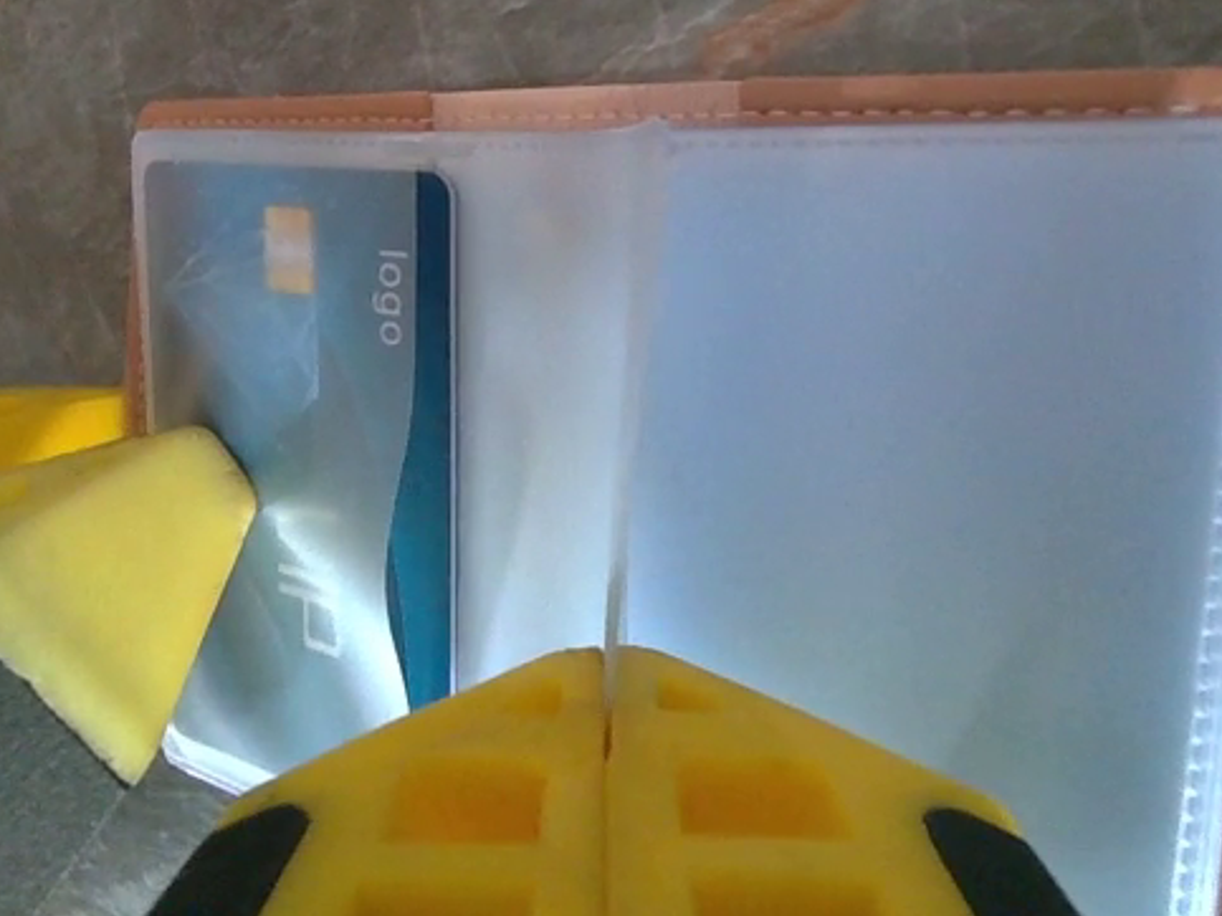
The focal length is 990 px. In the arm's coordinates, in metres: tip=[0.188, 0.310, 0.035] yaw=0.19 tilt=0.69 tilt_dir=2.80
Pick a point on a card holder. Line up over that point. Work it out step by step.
Card holder: at (891, 408)
Where the gripper would land: (700, 639)
Offset right in the image ≈ 0.020 m
Offset up in the image ≈ 0.028 m
Image right, in the arm's axes = (cos(yaw), sin(yaw)) = (cos(0.19), sin(0.19)) = (0.982, 0.189)
Image up, in the arm's axes = (-sin(yaw), cos(yaw)) = (-0.189, 0.982)
Move = offset right × image right + offset up × image up = 0.020 × (0.982, 0.189) + 0.028 × (-0.189, 0.982) = (0.014, 0.031) m
Target = tip + move = (0.188, 0.310) + (0.014, 0.031) = (0.202, 0.341) m
Distance to move = √(0.014² + 0.031²) = 0.034 m
Lined up before the move (within 0.02 m)? 0.034 ≥ 0.02, so no
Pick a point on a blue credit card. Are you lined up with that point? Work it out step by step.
Blue credit card: at (294, 282)
Where the gripper would land: (700, 639)
Offset right in the image ≈ -0.054 m
Offset up in the image ≈ 0.037 m
Image right, in the arm's axes = (cos(yaw), sin(yaw)) = (cos(0.19), sin(0.19)) = (0.982, 0.189)
Image up, in the arm's axes = (-sin(yaw), cos(yaw)) = (-0.189, 0.982)
Move = offset right × image right + offset up × image up = -0.054 × (0.982, 0.189) + 0.037 × (-0.189, 0.982) = (-0.060, 0.026) m
Target = tip + move = (0.188, 0.310) + (-0.060, 0.026) = (0.128, 0.336) m
Distance to move = √((-0.060)² + 0.026²) = 0.065 m
Lined up (within 0.02 m)? 0.065 ≥ 0.02, so no
